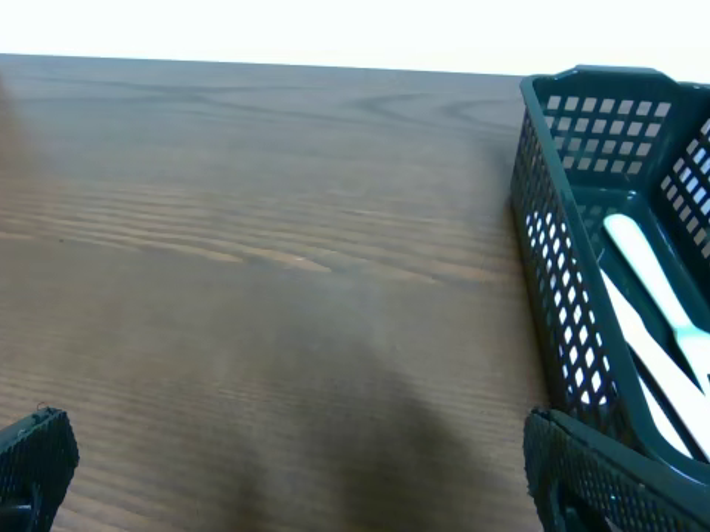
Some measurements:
<question>On which side, left or right, of the fingers is the white plastic fork at (709, 352)?</question>
<answer>From what I can see, right.</answer>
<question>Along the approach direction, how far must the gripper still advance to reach the black basket at (639, 147)? Roughly is fine.</question>
<answer>11 inches ahead.</answer>
<question>How far past the fingertips, in the pointing direction, is the white plastic fork at (709, 352)? Roughly is fine.</question>
<answer>Roughly 5 inches ahead of the tips.</answer>
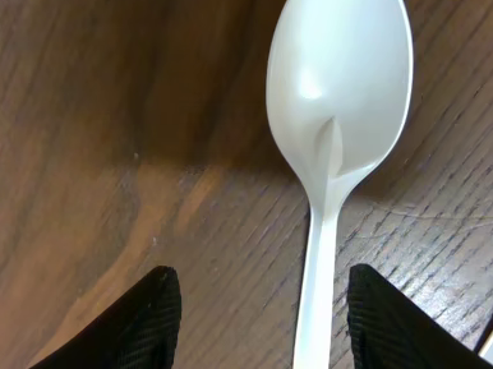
<question>On which side, left or right, of the fingers is the spoon at (339, 73)?</question>
<answer>From what I can see, right.</answer>
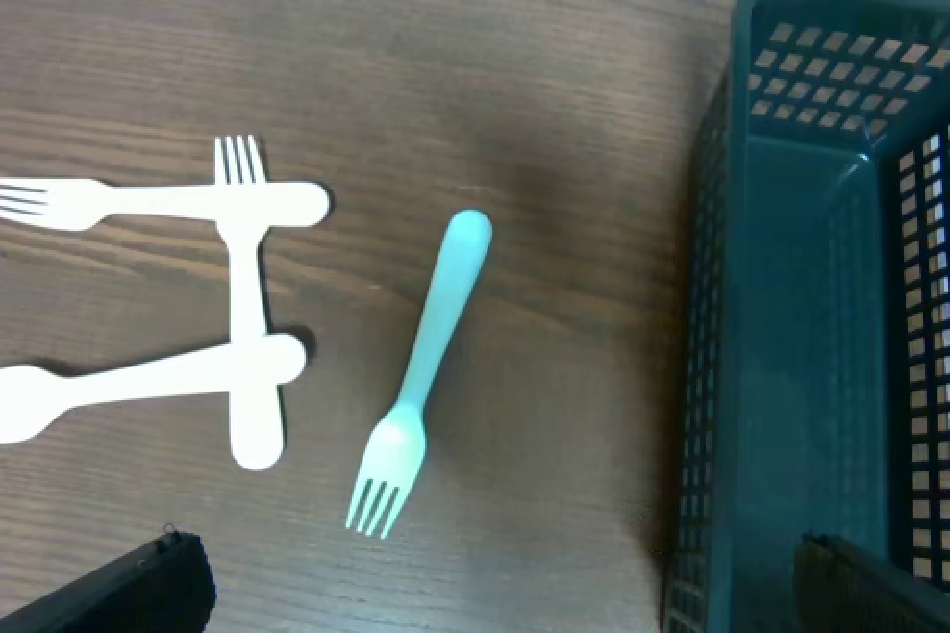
<question>On which side, left or right, of the fingers is the white plastic fork at (52, 202)?</question>
<answer>From what I can see, left.</answer>
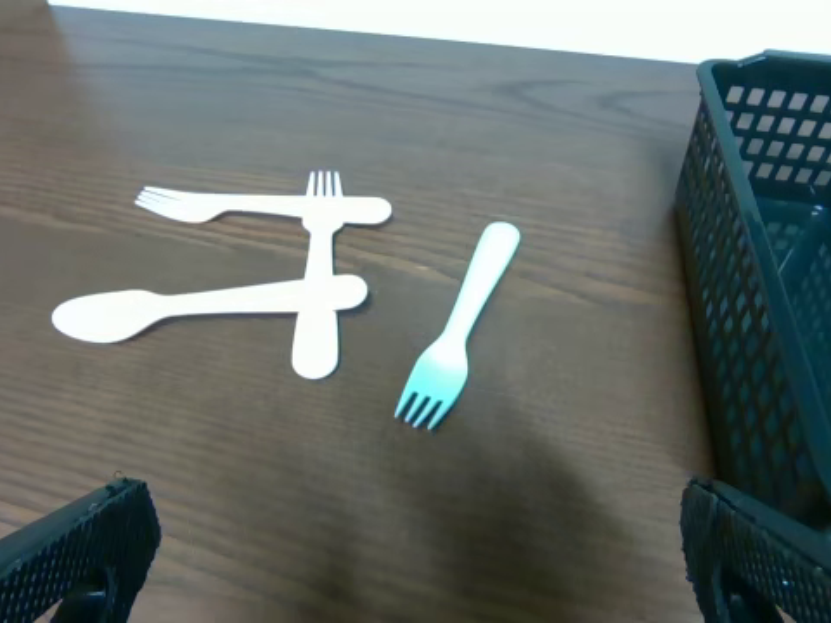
<question>On which side, left or right, of the fingers is the black basket at (818, 208)?</question>
<answer>From what I can see, right.</answer>
